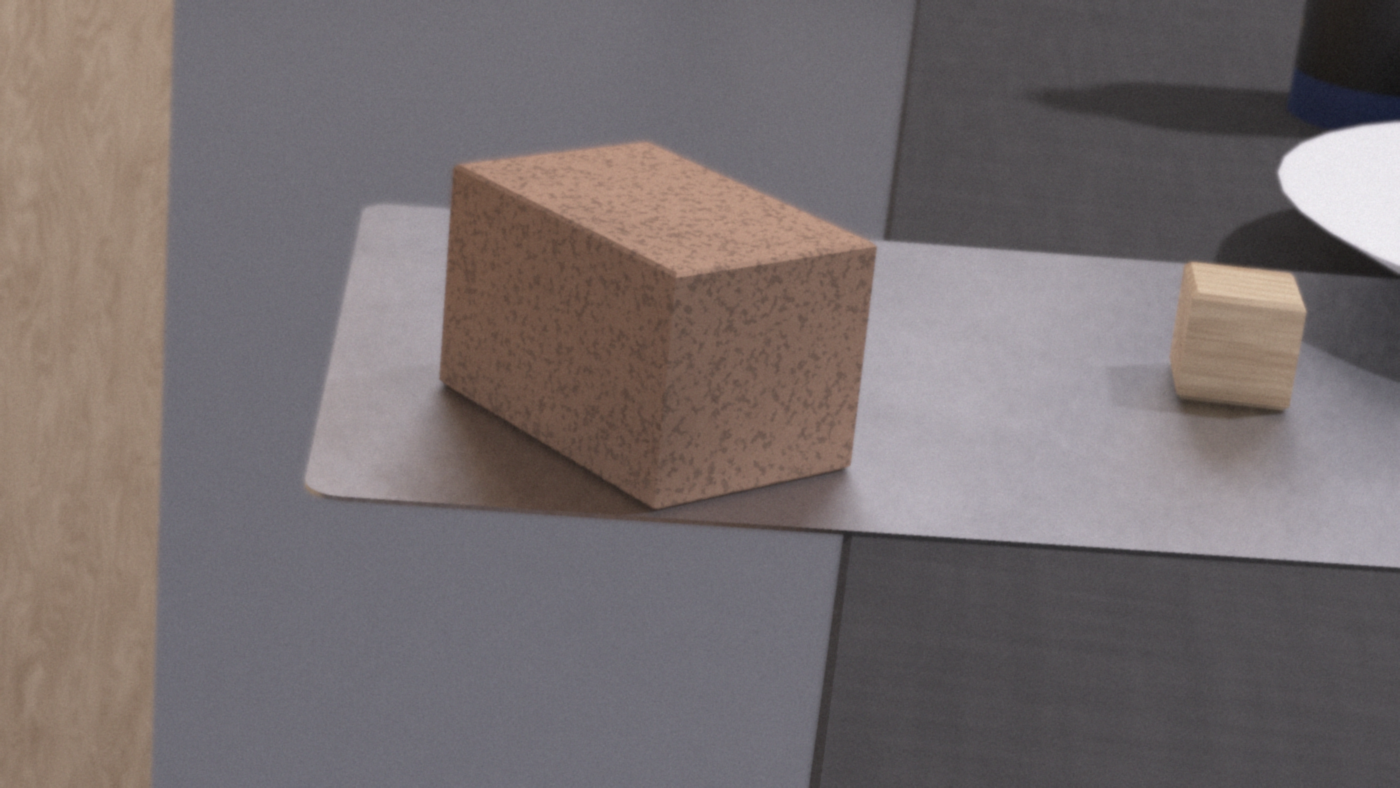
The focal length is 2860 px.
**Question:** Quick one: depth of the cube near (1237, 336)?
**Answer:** 67.2 centimeters.

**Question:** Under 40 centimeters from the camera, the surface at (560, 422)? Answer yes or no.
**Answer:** No.

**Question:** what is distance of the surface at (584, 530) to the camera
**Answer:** 236.9 centimeters.

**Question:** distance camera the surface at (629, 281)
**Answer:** 58.0 centimeters.

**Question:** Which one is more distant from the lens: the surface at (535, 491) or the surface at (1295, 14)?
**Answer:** The surface at (1295, 14).

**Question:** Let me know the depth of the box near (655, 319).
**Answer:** 57.5 centimeters.

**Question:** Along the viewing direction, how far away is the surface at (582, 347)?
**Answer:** 59.7 centimeters.

